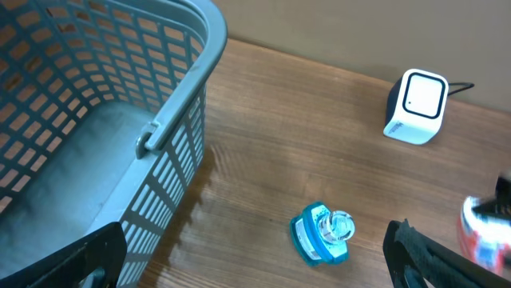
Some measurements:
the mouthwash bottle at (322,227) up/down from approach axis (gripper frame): Down 5.7 inches
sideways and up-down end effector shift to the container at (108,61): Left 9.1 inches, up 0.5 inches
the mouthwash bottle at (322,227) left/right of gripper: Right
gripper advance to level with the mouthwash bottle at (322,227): 6.1 inches
